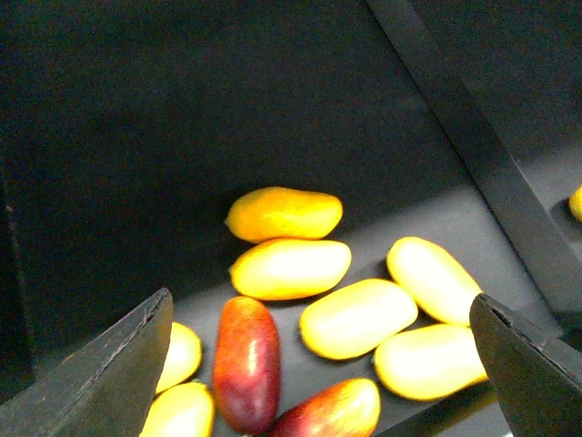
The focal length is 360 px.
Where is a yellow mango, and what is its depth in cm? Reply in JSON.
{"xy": [348, 322], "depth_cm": 33.1}
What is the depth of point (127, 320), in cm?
8.2
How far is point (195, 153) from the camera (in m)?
0.461
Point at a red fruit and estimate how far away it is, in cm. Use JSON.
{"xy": [247, 359], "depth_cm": 30.4}
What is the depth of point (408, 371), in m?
0.318
